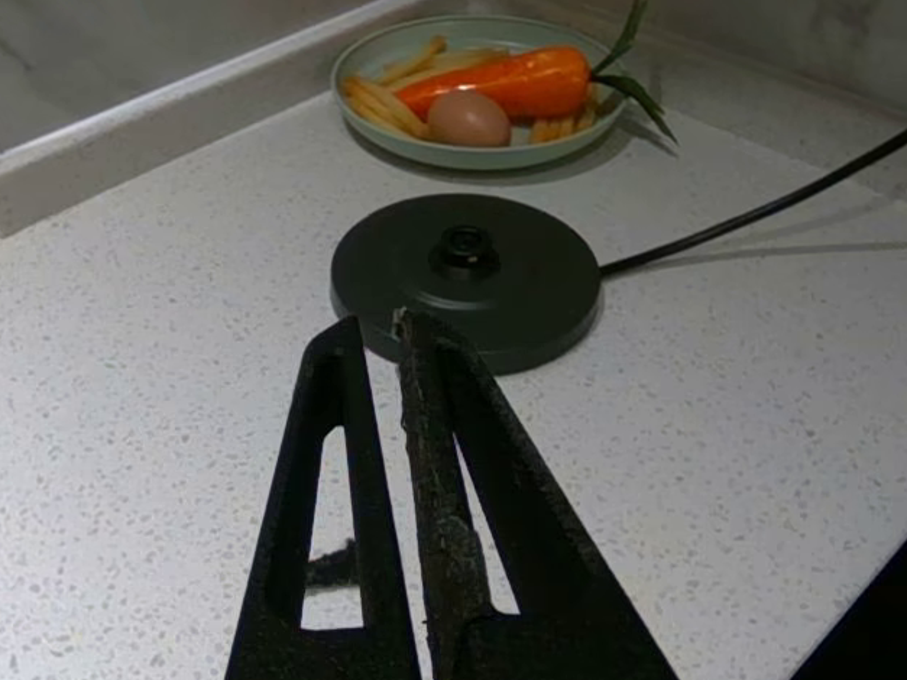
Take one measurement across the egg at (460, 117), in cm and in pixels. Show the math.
Physical span ≈ 4.9 cm
Edge pixels: (429, 114), (509, 122)
Apparent span = √((509 - 429)² + (122 - 114)²) = 80 px
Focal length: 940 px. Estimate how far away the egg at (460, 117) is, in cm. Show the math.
Depth = focal length × physical span / apparent span = 940 × 4.9 / 80 = 57.6 cm
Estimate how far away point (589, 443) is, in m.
0.413
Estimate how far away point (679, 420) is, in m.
0.421
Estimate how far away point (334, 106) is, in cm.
65.2
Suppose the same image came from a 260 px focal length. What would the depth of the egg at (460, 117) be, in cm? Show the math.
Depth = focal length × physical span / apparent span = 260 × 4.9 / 80 = 15.9 cm
